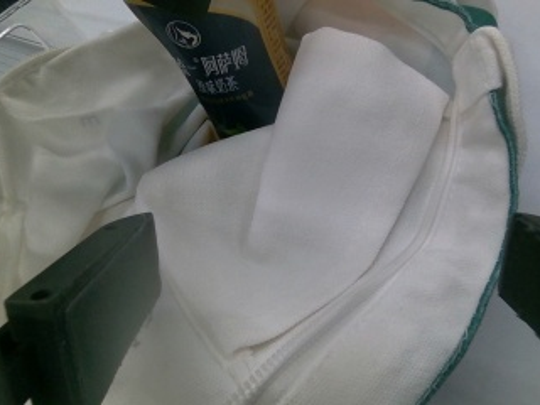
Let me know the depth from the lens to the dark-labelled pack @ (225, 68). 6.2 inches, roughly.
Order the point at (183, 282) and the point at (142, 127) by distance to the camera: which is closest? the point at (183, 282)
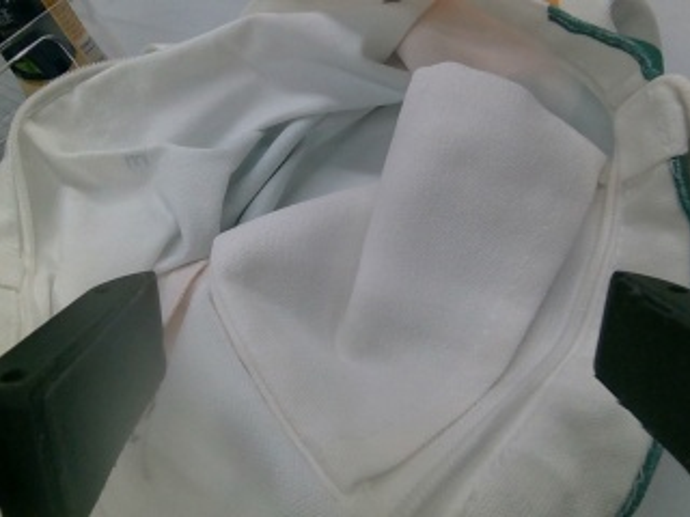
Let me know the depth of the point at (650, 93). 5.6 inches, roughly.
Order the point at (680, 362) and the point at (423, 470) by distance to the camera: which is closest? the point at (680, 362)
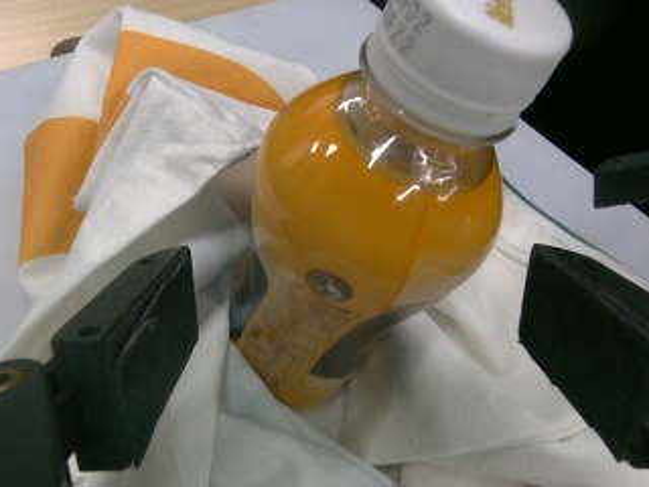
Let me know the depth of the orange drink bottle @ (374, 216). 3.4 inches, roughly.
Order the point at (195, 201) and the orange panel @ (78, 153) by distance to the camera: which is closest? the point at (195, 201)
